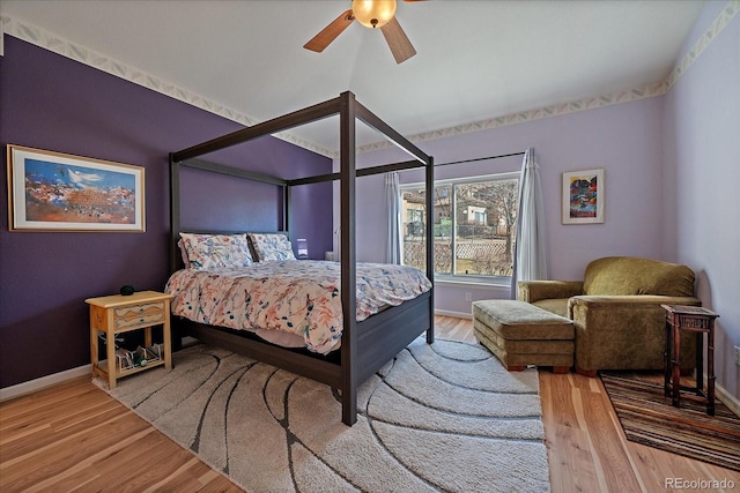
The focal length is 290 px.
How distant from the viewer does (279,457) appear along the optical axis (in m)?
1.49

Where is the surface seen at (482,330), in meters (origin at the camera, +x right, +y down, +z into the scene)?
(1.12, 0.84, 2.89)

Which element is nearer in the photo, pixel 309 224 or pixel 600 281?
pixel 600 281

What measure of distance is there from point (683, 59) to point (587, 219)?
1.59 metres

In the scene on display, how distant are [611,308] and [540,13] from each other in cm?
239

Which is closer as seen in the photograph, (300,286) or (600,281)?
(300,286)

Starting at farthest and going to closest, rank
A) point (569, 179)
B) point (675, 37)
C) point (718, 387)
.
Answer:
point (569, 179) > point (675, 37) > point (718, 387)

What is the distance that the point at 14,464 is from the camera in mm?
1462

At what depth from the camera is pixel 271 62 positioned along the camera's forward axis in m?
2.83

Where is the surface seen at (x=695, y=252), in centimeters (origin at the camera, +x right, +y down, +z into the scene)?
(278, 5, 248)

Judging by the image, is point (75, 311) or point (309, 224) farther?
point (309, 224)

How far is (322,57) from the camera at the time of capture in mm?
2785

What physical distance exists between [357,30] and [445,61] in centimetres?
90

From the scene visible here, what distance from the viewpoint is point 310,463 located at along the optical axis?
4.76 ft

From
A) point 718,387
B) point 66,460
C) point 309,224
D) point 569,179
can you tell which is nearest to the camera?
point 66,460

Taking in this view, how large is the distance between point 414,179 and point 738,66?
10.1ft

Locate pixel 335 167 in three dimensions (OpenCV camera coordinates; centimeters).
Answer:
(-62, -143, 529)

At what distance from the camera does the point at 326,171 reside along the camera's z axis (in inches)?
204

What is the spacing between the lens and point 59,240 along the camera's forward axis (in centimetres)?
230

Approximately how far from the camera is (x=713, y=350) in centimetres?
197

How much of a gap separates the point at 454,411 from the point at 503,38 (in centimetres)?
303

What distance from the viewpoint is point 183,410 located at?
6.24 ft

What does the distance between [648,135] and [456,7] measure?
8.35 feet
